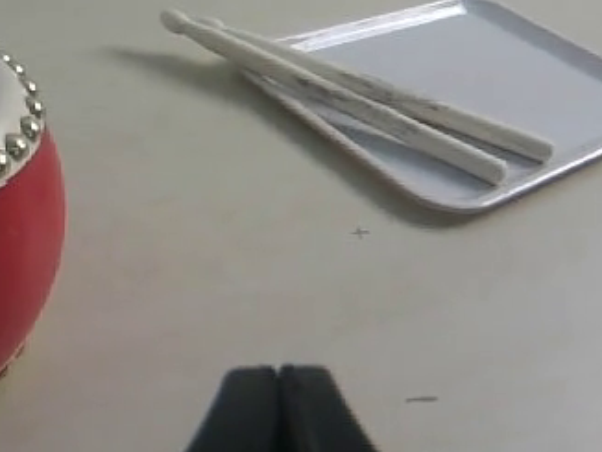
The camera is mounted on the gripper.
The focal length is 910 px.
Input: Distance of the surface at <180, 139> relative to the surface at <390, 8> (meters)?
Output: 0.264 metres.
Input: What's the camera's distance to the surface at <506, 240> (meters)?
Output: 0.468 metres.
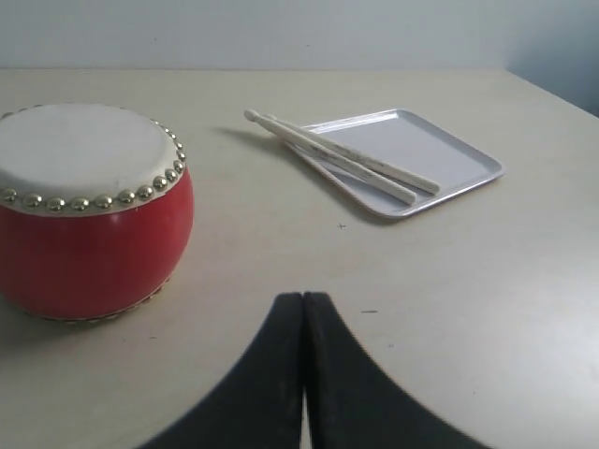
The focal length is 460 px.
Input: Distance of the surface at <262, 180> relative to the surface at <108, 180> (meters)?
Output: 0.237 metres.
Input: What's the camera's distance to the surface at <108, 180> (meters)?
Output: 0.261 metres.
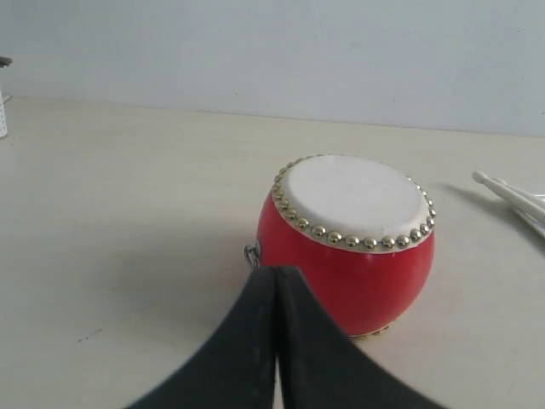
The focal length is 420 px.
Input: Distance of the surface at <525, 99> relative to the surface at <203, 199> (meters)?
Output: 0.545 metres.
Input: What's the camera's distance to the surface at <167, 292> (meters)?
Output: 0.352 metres.
